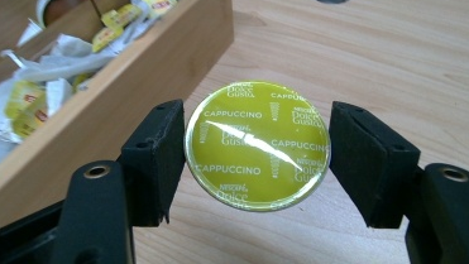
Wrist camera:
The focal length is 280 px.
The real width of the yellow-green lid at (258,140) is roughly 4.5 centimetres.
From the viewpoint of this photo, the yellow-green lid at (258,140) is 8.7 centimetres away.
